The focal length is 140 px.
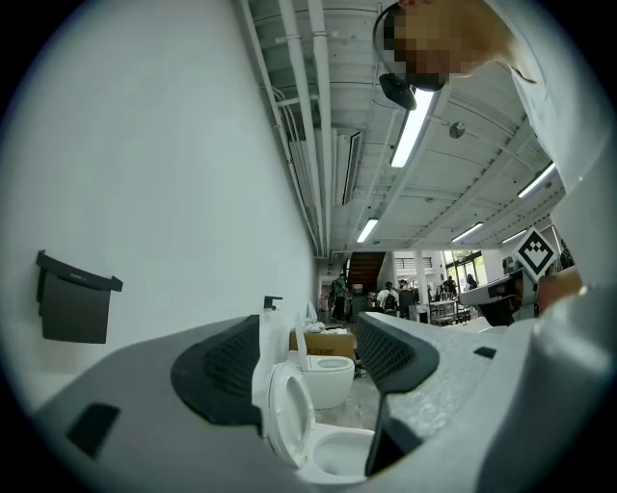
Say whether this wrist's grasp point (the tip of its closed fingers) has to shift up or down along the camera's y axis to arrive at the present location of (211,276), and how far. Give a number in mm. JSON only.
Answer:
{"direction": "down", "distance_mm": 86}

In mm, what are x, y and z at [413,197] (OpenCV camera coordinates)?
(2060, -951, 2542)

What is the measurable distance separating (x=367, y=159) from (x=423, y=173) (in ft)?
3.487

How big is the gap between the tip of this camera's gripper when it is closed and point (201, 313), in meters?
0.618

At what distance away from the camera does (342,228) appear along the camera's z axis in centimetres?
387.6

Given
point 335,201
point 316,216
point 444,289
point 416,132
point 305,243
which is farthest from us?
point 444,289

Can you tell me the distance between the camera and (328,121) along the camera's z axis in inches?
43.30

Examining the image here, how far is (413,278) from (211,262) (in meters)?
6.167

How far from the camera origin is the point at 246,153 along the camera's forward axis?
0.796 metres

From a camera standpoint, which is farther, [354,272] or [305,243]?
[354,272]

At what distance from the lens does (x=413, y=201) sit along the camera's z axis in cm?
264.3

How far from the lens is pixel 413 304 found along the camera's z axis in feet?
12.967

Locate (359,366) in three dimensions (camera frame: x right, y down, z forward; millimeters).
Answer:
(734, 1875, 1803)

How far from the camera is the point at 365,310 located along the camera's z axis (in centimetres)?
435.4

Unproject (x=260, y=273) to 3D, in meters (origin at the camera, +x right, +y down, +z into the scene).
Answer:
(-0.374, 0.218, 1.043)

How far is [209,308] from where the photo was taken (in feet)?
1.713

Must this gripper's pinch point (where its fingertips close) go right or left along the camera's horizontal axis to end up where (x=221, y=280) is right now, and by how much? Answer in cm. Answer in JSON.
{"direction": "left", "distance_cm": 43.1}

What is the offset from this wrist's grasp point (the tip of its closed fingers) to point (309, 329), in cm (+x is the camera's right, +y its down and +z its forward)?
(-2.5, 108.2, 167.5)

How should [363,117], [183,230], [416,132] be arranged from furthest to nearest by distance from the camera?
[363,117], [416,132], [183,230]

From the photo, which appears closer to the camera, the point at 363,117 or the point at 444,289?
the point at 363,117

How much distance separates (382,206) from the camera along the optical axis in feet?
9.213

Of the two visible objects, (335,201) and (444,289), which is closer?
(335,201)

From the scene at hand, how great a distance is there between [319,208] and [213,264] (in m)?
2.042

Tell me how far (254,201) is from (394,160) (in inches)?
65.64

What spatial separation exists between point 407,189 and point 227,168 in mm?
2866

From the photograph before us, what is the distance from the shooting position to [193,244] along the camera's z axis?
18.29 inches

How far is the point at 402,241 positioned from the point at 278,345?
4825 millimetres
